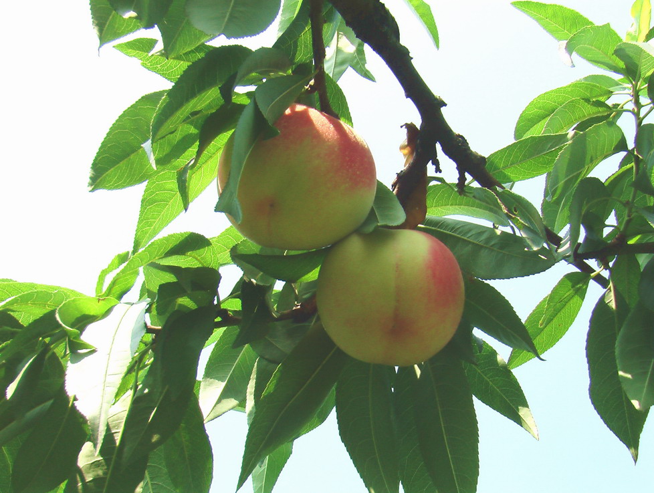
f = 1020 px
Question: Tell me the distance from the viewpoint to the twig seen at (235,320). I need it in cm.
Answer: 49.3

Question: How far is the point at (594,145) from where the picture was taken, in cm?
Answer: 51.7

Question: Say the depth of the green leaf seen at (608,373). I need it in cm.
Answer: 52.1

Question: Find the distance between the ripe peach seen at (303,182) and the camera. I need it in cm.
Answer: 42.7

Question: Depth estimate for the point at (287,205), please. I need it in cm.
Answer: 42.7

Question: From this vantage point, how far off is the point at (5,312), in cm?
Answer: 49.4

